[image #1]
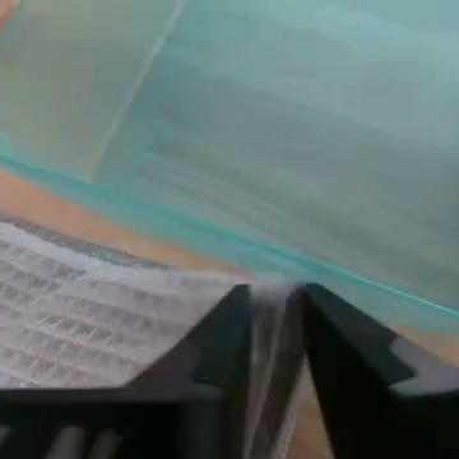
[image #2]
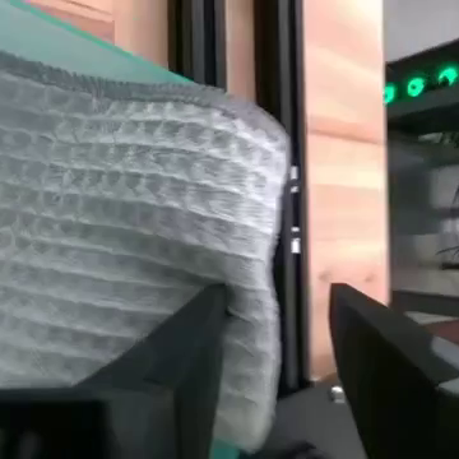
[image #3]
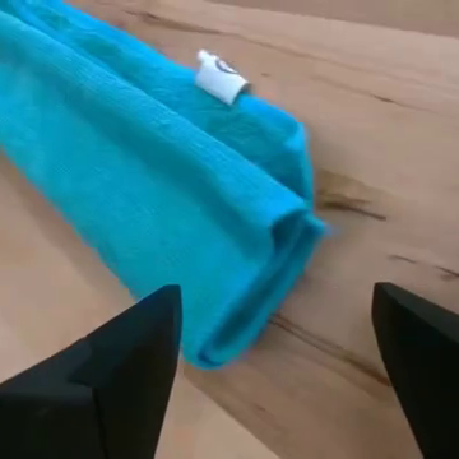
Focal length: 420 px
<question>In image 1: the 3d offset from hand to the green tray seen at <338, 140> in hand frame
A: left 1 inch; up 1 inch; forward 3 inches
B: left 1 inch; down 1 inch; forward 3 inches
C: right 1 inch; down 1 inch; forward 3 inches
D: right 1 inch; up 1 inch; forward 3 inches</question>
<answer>D</answer>
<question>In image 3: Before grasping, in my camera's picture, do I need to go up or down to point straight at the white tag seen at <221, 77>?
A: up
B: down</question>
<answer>A</answer>
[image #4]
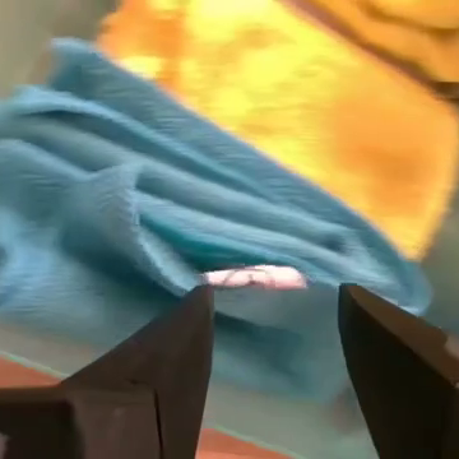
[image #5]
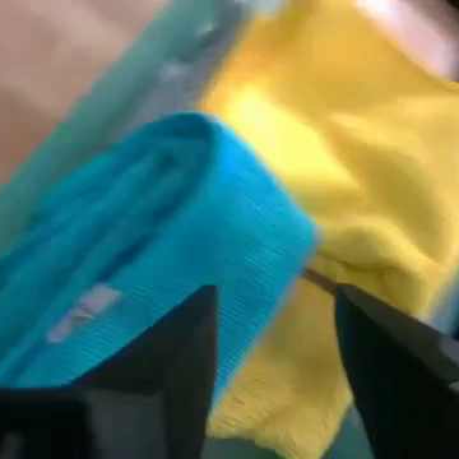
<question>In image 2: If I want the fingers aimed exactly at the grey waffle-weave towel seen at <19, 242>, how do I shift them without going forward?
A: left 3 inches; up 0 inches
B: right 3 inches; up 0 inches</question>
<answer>A</answer>
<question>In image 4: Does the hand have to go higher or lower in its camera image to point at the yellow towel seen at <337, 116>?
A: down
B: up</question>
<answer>B</answer>
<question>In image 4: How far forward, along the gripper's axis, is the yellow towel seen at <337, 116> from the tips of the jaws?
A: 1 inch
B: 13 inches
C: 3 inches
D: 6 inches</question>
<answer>C</answer>
